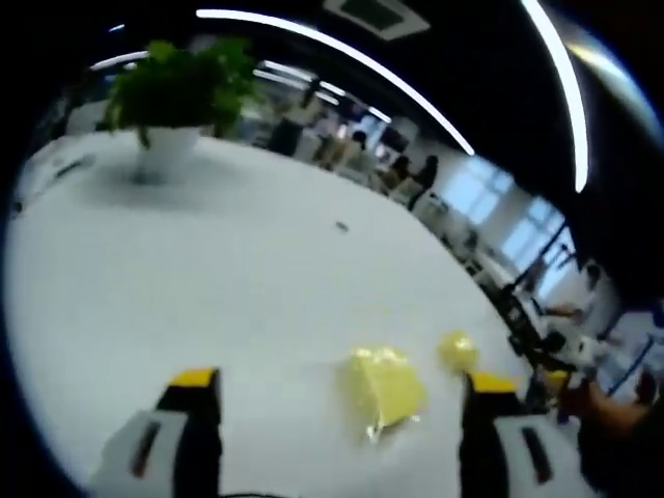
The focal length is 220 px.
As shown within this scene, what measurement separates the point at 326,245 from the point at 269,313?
8.71 inches

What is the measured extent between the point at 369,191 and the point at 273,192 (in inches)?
27.91

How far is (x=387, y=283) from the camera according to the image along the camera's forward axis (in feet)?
1.438

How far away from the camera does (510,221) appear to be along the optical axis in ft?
10.736

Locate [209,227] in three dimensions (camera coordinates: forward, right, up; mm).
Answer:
(294, -209, 65)

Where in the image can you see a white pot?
[166, 145]

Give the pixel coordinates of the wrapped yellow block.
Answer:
(386, 386)

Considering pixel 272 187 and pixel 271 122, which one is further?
pixel 271 122

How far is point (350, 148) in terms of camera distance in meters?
2.321

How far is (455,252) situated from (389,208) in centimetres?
384.0

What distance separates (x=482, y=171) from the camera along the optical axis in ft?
12.329

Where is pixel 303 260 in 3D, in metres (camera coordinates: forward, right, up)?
(0.357, -0.063, 0.013)

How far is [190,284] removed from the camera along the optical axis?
210 millimetres

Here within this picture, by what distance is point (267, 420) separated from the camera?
15.0cm

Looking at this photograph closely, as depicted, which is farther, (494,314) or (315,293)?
(494,314)

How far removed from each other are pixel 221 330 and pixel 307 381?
0.104 metres

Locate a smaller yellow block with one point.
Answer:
(459, 351)

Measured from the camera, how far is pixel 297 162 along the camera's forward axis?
0.867 m

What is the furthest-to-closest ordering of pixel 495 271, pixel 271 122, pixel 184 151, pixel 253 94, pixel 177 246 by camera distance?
pixel 271 122
pixel 495 271
pixel 253 94
pixel 184 151
pixel 177 246

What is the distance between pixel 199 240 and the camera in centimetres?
26.6
